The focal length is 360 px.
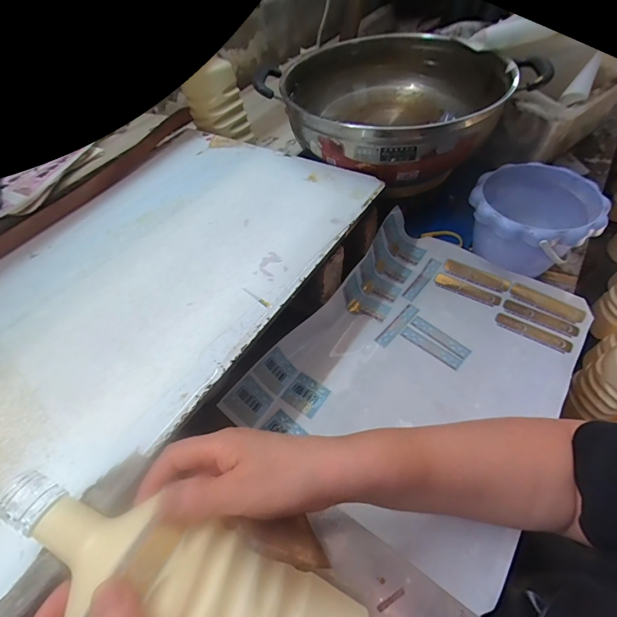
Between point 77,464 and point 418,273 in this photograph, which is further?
point 418,273

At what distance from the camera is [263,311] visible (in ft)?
1.20

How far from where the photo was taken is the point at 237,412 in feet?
1.38

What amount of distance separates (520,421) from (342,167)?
0.37m

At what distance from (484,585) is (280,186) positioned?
0.49m

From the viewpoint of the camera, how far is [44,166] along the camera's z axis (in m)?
0.56

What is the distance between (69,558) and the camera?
22.7 centimetres

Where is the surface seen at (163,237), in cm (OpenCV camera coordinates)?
(-18.6, -9.1, 45.7)

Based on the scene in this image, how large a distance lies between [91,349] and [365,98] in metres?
0.58

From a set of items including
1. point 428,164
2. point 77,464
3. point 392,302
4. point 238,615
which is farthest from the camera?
point 392,302

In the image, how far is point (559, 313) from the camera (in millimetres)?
479

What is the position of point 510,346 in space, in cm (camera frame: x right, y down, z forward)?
(26.1, 4.9, 46.2)

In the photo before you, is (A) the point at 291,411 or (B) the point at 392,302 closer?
(A) the point at 291,411

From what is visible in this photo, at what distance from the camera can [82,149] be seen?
0.58 meters

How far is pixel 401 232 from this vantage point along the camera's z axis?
1.859 ft

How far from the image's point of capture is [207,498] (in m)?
0.23

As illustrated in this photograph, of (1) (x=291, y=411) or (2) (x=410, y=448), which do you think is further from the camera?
(1) (x=291, y=411)

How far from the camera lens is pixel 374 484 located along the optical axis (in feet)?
0.80

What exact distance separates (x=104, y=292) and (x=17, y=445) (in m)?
0.17

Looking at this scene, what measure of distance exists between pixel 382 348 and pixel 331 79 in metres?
0.48

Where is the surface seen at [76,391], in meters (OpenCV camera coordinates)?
(-0.221, 0.079, 0.338)

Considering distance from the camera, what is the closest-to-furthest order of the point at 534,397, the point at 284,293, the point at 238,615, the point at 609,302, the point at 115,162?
the point at 238,615, the point at 284,293, the point at 534,397, the point at 115,162, the point at 609,302

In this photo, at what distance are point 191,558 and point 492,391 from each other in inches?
14.19
